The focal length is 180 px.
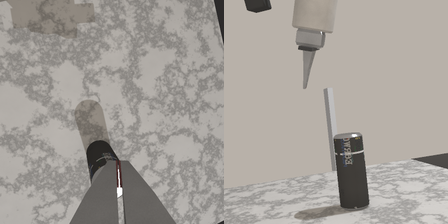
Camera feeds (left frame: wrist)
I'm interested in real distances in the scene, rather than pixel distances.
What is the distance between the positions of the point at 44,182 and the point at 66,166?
2.10 inches

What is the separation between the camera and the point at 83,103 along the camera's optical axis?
35.6 cm

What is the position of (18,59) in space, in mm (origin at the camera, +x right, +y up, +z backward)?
(-170, 95, -326)

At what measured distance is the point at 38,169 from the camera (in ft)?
1.159

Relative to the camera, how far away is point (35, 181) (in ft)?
1.164

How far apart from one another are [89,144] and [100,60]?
172 mm

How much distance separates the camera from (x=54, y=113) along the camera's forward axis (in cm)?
34.8

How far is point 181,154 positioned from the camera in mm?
412

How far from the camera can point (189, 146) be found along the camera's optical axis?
1.356ft

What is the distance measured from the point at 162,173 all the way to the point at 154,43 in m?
0.285

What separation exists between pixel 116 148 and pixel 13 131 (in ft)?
0.669

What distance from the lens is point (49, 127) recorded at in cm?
34.9

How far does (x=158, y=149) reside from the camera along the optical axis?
1.309 feet

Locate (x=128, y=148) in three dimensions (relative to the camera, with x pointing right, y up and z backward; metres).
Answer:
(0.036, -0.079, -0.385)

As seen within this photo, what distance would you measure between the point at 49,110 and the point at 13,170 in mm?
135

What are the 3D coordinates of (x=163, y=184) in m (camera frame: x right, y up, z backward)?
(0.119, -0.167, -0.411)

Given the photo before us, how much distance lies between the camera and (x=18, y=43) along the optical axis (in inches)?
12.72

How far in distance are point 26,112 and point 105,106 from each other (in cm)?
15.2
